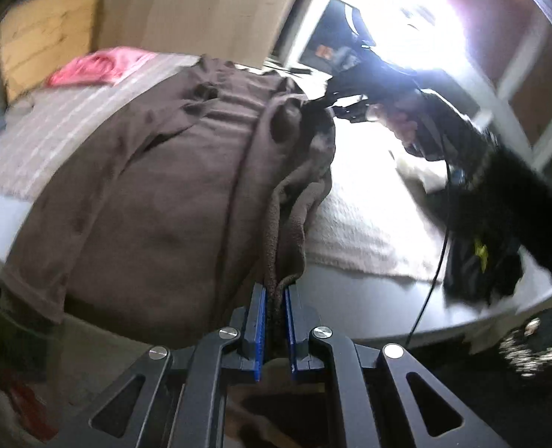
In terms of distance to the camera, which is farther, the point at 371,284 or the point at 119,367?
the point at 371,284

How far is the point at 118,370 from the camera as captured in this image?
94 millimetres

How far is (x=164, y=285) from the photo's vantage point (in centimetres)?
14.3

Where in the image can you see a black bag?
(481, 269)

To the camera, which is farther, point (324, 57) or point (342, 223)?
point (324, 57)

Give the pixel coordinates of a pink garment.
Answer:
[97,68]

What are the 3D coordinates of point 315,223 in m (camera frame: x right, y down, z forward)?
(0.038, 0.000, 0.220)

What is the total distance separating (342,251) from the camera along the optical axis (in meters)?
0.210

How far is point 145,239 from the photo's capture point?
157 mm

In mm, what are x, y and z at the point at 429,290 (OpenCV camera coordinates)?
(183, 79, 223)

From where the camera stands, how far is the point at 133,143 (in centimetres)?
19.2

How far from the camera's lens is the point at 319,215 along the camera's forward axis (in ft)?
0.748

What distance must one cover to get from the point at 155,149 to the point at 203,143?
5.7 cm

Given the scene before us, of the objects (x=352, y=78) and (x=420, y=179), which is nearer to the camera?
(x=352, y=78)

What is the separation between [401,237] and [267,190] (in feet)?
0.575

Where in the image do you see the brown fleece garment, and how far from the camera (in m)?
[160,206], 0.178 m

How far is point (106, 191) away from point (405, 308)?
30.6 cm

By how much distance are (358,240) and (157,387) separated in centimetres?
21.8

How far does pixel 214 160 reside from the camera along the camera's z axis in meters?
0.235

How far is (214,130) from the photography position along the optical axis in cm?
26.5
